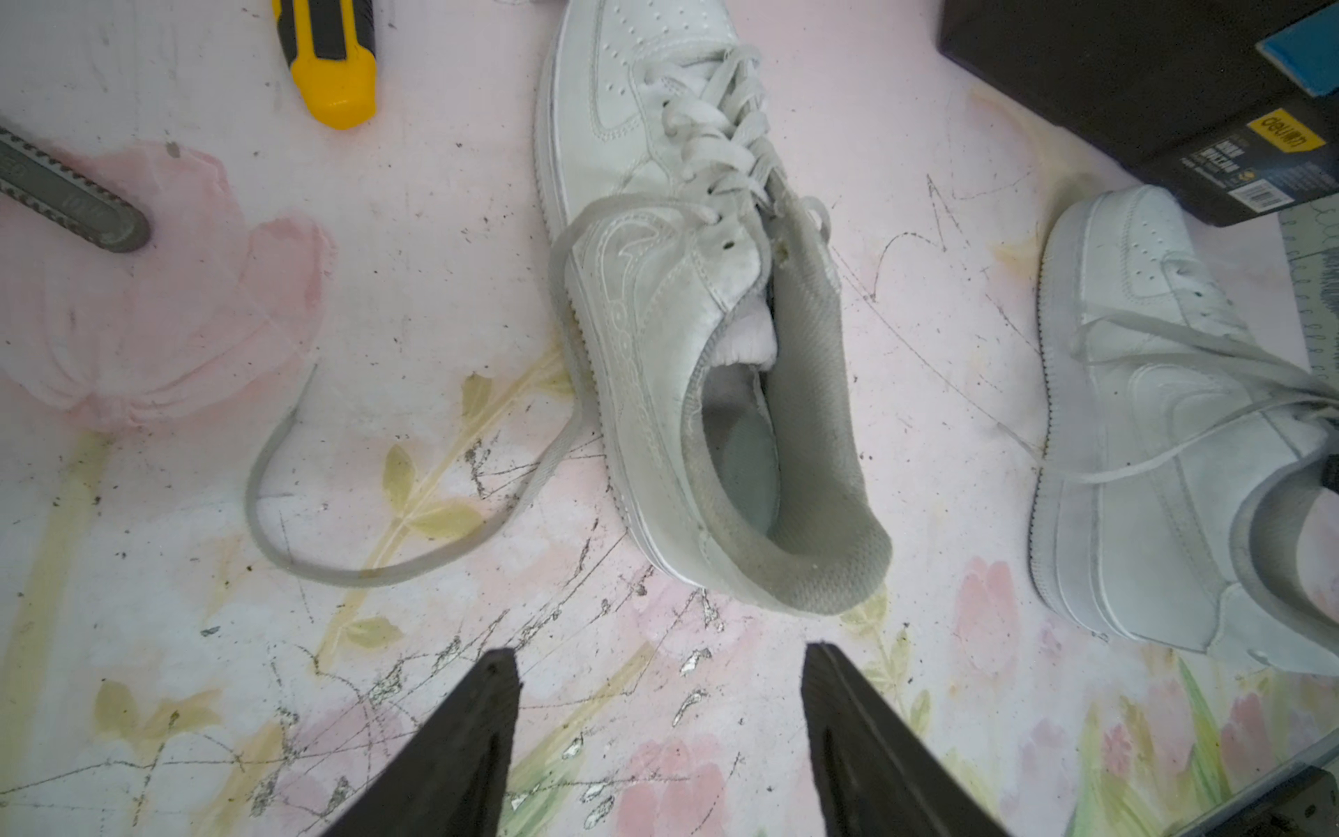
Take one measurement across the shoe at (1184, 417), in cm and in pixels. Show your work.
Physical size ≈ 24.2 cm
Opposite edges: (1184, 224), (1184, 649)
Size in the image = 649 − 224 = 425 px
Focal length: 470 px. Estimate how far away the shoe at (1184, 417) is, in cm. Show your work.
Distance from the camera = focal length × physical size / size in the image = 470 × 24.2 / 425 = 26.8 cm
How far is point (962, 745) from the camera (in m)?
0.28
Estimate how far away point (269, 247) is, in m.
0.20
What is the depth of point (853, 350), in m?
0.28
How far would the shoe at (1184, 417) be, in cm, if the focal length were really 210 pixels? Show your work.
Distance from the camera = focal length × physical size / size in the image = 210 × 24.2 / 425 = 12.0 cm
